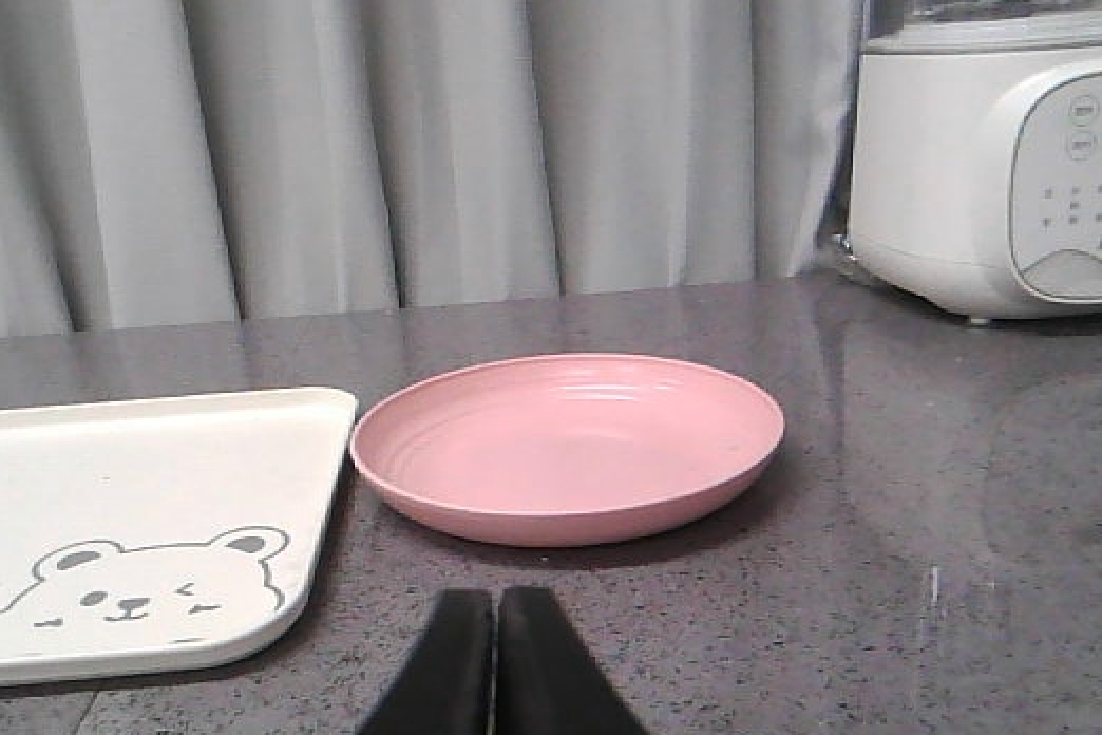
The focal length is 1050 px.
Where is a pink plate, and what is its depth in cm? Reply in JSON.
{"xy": [575, 448], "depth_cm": 51.1}
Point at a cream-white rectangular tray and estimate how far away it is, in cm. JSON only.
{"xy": [115, 537], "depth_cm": 45.9}
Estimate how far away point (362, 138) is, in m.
0.788
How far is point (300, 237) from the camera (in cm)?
82.9
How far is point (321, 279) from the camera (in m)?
0.837
